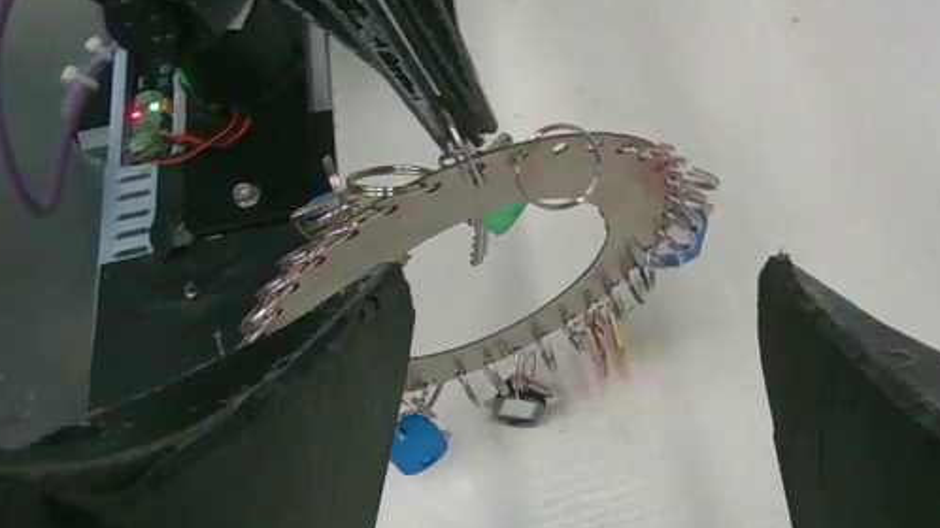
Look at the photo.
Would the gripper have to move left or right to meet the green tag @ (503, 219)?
Easy: left.
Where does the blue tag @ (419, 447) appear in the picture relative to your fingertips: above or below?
In the picture, the blue tag @ (419, 447) is below the fingertips.
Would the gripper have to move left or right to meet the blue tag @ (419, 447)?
Easy: left.
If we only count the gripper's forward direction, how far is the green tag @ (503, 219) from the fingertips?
Something like 0.042 meters.
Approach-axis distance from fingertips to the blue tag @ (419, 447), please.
Estimated 0.055 meters.
